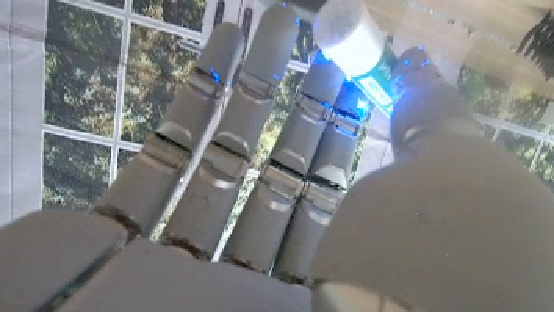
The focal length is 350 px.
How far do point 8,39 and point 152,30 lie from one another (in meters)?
0.215

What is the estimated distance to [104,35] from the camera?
1.903 feet

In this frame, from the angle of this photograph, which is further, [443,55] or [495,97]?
[495,97]

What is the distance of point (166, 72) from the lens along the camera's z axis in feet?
1.978

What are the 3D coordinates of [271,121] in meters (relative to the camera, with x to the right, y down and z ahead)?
(-0.009, -0.056, 0.644)

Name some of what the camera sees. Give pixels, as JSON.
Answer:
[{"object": "marker", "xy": [351, 43]}]

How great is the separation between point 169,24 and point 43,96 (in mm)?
235

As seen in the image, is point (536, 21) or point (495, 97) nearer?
point (536, 21)

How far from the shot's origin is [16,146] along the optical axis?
0.613 metres

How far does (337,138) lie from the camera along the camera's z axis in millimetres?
128

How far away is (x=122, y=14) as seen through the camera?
57.5 cm

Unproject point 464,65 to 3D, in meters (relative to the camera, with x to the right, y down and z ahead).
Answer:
(0.342, -0.152, 0.636)

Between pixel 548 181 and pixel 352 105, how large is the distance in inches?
33.52

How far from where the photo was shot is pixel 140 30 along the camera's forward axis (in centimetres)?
58.3

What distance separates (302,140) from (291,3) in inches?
5.45

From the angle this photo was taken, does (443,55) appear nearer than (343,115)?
No

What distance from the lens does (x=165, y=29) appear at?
58.5 centimetres

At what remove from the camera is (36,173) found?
2.061 feet
